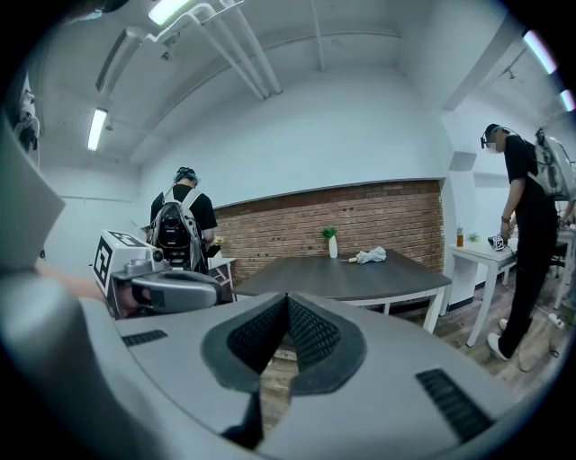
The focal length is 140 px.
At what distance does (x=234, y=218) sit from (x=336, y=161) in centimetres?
135.3

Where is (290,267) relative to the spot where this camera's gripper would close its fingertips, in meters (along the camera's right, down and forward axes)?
(0.025, 0.277, 0.999)

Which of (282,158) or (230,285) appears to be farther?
(230,285)

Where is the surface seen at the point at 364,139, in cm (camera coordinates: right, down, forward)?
(74.9, -87.0, 110.2)

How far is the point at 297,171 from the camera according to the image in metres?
1.293

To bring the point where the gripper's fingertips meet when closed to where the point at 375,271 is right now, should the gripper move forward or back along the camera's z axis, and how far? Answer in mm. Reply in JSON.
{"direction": "forward", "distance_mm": 657}

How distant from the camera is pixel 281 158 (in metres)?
1.335

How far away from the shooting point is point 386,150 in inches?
41.14

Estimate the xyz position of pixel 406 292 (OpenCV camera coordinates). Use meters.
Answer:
(0.554, 0.304, 0.482)

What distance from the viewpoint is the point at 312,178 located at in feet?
4.119

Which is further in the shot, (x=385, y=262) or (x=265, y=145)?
(x=265, y=145)

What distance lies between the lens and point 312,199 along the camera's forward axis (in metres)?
1.395

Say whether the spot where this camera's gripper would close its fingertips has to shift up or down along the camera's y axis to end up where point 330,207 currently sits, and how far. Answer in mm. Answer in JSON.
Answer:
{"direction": "up", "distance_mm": 255}

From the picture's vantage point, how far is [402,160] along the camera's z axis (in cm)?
100.2

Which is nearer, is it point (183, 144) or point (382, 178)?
point (382, 178)

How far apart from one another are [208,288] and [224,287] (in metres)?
1.714

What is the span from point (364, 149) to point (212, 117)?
7.240ft

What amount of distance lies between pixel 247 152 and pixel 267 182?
0.499 meters

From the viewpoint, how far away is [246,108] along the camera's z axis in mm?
1449

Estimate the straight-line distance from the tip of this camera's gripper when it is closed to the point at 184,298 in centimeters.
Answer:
10.3

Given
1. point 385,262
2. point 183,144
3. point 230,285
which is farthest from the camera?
point 183,144

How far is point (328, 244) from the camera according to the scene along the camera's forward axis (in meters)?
1.365

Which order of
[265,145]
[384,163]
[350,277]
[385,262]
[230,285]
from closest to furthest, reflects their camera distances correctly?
1. [350,277]
2. [385,262]
3. [384,163]
4. [265,145]
5. [230,285]

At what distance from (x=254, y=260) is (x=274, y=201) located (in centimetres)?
74.4

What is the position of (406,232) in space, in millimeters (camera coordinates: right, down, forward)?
(1208, 47, 1133)

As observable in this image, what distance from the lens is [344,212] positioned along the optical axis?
1.311m

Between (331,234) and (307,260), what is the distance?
1.082 feet
